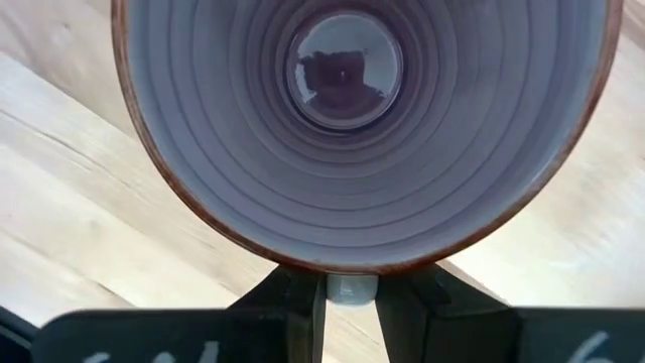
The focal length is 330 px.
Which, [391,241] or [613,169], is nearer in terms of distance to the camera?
[391,241]

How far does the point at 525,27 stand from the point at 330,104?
7.0 centimetres

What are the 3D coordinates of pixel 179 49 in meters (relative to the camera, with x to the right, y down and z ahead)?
(-0.033, -0.032, 0.077)

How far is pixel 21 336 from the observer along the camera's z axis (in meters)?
0.213

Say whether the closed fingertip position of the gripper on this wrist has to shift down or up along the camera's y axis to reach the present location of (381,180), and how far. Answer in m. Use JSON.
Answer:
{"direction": "up", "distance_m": 0.019}

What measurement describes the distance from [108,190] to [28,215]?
0.180 ft

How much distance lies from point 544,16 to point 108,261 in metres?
0.231

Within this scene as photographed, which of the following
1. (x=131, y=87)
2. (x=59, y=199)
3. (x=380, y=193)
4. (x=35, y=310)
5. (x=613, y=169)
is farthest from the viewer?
(x=35, y=310)

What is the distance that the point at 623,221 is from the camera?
0.165 metres

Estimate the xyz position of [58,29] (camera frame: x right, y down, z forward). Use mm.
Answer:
(-131, -77, 163)

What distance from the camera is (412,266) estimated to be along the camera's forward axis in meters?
0.072

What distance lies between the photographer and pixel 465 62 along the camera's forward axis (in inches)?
3.73

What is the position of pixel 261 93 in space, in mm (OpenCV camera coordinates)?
(-19, -30, 108)

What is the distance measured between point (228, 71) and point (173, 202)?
0.113 metres

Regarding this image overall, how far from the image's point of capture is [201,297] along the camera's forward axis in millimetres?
197

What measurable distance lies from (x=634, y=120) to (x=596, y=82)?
0.133 meters

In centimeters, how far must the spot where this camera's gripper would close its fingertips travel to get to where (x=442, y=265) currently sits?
9.4

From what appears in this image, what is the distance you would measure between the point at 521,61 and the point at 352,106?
0.063 metres

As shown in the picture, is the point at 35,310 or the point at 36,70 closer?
the point at 36,70

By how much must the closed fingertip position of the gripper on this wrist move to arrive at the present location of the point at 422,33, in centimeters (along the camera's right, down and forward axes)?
(2.4, -6.9, 0.0)

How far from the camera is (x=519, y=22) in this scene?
7.8 centimetres

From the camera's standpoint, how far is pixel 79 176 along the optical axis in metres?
0.183

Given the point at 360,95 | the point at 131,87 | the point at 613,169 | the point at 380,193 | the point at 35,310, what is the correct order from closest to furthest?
1. the point at 131,87
2. the point at 380,193
3. the point at 360,95
4. the point at 613,169
5. the point at 35,310

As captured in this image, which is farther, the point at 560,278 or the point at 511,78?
the point at 560,278

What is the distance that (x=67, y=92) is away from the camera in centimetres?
17.1

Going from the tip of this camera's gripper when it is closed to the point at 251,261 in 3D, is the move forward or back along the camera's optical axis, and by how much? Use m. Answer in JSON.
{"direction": "forward", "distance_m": 0.079}

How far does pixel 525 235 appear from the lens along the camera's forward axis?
17.1 cm
